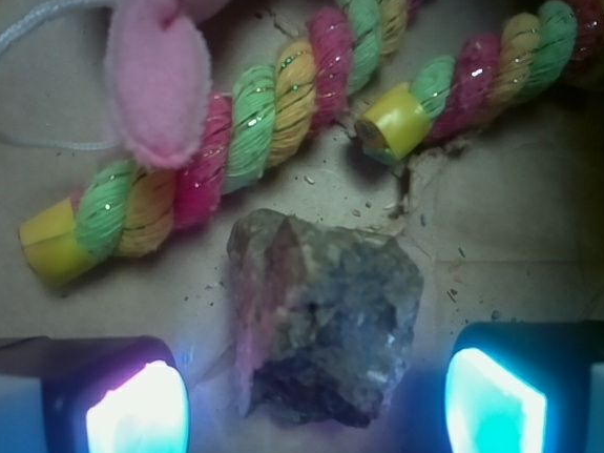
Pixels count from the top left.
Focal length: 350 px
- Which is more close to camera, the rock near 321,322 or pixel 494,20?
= rock near 321,322
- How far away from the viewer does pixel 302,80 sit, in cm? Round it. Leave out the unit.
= 6
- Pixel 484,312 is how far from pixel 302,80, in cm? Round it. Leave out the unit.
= 7
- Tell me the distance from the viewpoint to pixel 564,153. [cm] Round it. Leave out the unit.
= 9
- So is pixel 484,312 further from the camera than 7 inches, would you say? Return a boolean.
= false
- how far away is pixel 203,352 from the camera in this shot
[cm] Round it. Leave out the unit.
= 7
